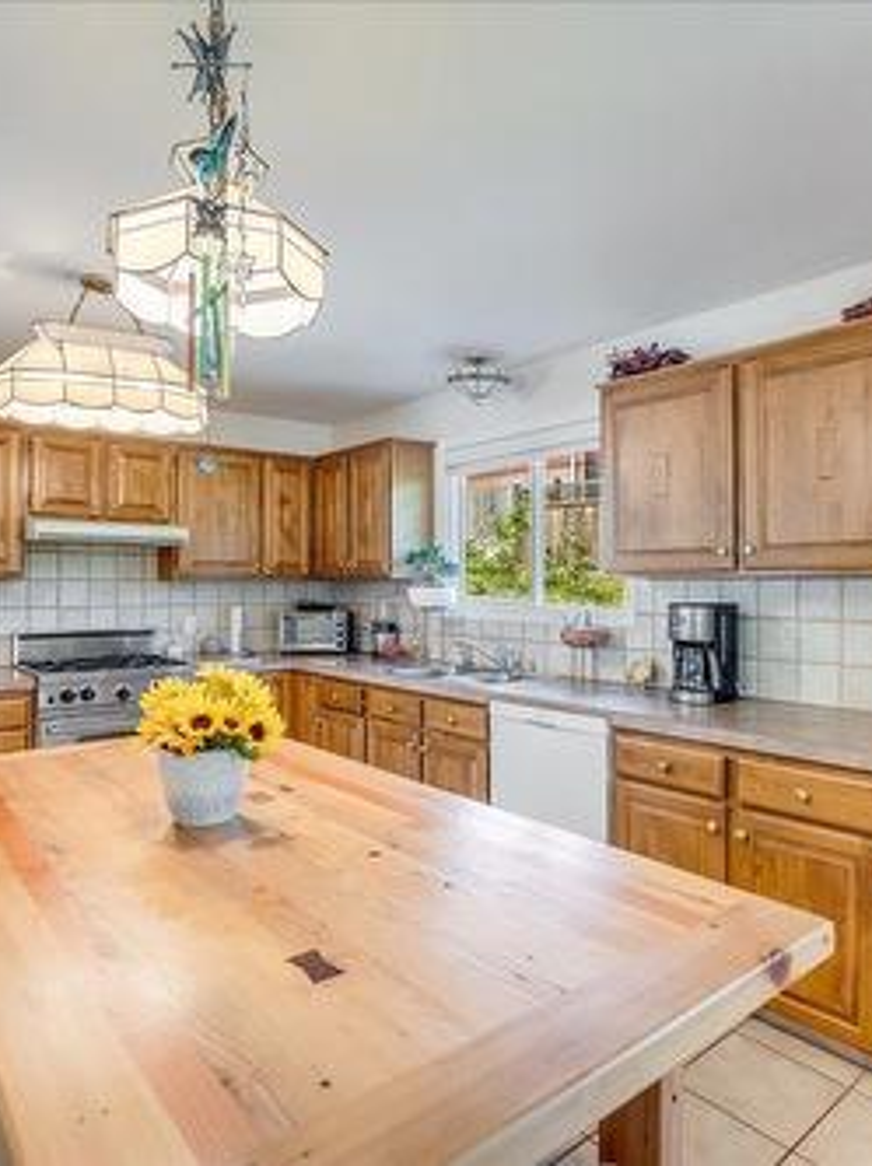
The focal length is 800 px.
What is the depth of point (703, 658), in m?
2.932
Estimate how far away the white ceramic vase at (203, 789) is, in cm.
162.5
